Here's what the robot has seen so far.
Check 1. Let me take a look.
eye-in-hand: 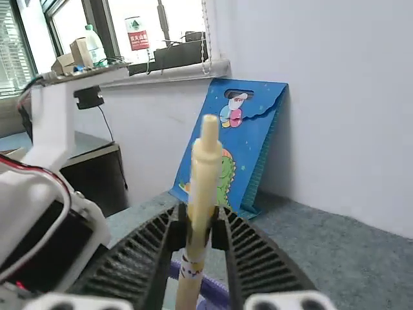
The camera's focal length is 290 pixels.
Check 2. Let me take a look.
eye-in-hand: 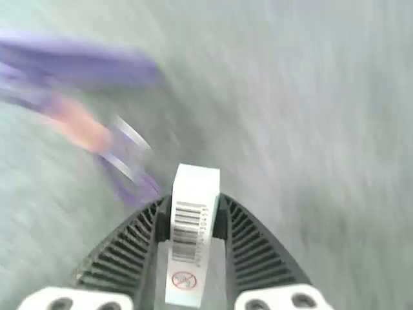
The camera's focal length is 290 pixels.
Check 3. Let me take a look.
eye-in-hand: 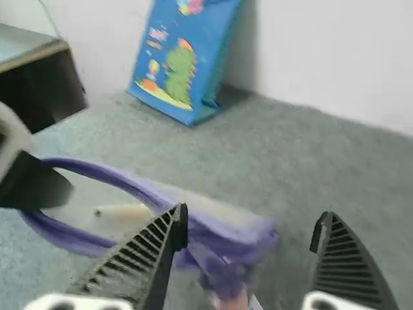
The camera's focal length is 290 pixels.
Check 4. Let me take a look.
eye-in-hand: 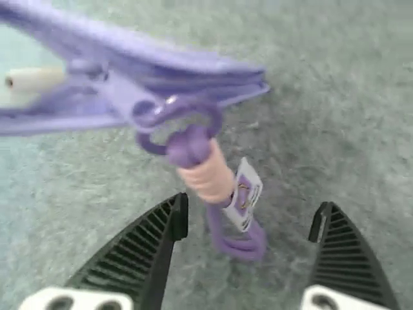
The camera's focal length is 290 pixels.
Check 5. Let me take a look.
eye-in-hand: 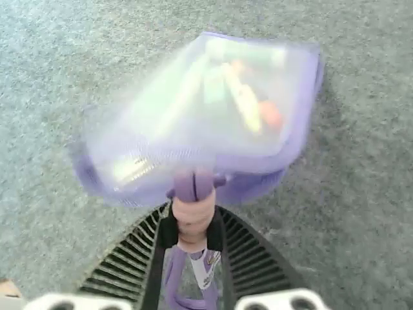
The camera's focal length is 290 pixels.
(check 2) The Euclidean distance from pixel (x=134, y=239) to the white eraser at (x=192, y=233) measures 3cm.
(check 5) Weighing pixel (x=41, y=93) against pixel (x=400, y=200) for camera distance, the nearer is pixel (x=400, y=200).
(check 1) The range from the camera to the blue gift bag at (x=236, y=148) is 52cm.
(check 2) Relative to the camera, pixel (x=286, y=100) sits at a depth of 28cm.
